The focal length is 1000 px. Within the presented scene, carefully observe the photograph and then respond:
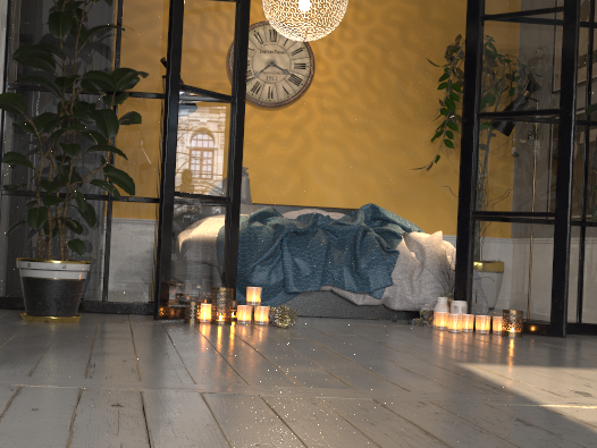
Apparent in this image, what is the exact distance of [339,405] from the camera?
104 inches

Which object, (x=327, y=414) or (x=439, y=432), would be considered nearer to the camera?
(x=439, y=432)

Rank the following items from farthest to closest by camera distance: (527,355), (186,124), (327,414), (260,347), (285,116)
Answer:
(285,116), (186,124), (527,355), (260,347), (327,414)

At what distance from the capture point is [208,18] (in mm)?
5321

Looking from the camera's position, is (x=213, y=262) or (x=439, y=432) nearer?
(x=439, y=432)

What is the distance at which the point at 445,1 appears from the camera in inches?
339

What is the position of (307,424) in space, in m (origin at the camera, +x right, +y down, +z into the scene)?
(0.02, 0.46, 2.29)

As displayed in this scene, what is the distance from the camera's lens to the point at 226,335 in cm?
453

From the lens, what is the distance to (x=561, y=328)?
5.44 m

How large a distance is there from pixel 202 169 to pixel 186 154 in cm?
15

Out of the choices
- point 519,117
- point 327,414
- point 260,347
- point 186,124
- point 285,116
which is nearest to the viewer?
point 327,414

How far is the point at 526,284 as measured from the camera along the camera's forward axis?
5.58 metres

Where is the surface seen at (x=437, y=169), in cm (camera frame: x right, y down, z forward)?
(116, -46, 857)

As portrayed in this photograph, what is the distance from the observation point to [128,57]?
5.49 m

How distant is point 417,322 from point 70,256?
2034mm

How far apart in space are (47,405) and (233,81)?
11.2ft

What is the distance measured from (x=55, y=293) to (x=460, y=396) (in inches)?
92.4

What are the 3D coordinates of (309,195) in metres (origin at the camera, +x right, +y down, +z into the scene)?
(0.08, -0.24, 8.36)

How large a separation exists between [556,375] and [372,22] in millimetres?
5339

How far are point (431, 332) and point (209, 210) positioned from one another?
1.35 metres

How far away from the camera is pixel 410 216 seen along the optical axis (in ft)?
28.0

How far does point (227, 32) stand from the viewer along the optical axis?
546 centimetres

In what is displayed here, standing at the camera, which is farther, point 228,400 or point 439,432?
point 228,400
